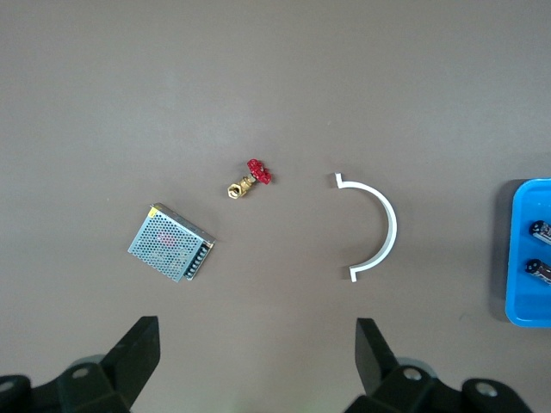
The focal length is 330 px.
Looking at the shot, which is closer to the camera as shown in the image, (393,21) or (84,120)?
(393,21)

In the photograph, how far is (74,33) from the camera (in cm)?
58.8

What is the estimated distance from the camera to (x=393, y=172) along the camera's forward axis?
592 millimetres

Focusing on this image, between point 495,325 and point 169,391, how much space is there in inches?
26.02

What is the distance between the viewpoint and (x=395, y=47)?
1.833 feet

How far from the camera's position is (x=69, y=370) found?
0.105 m

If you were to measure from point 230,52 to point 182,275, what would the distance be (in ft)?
1.344

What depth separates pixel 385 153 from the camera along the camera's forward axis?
0.588 metres

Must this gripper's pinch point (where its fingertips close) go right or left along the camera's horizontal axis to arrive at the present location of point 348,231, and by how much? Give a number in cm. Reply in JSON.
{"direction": "right", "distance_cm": 13.9}

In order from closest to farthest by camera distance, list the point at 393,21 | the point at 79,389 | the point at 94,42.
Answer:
the point at 79,389 < the point at 393,21 < the point at 94,42

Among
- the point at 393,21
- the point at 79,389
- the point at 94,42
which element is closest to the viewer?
the point at 79,389

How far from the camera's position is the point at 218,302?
653mm

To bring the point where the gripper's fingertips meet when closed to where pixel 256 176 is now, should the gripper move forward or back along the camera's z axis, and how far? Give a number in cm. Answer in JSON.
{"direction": "forward", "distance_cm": 40.3}

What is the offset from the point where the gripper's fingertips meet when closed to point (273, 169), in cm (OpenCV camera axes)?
(0.1, -13.7, 44.0)

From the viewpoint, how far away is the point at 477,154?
1.895 ft

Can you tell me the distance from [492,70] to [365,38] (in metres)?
0.220

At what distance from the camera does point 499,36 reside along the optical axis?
1.790 ft

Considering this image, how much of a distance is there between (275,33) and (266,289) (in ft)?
1.516

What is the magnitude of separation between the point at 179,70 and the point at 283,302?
46.7 centimetres

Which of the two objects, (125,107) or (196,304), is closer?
(125,107)

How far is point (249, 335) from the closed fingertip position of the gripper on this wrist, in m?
0.532

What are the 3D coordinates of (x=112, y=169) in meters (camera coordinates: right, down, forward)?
(-0.311, -0.076, 0.623)

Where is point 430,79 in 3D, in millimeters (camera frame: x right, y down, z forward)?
(260, -222, 563)

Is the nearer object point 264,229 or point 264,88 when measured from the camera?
point 264,88

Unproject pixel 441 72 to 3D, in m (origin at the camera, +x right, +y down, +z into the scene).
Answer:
(0.276, -0.233, 0.560)

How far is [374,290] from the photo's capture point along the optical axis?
628 mm

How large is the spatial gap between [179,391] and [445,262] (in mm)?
592
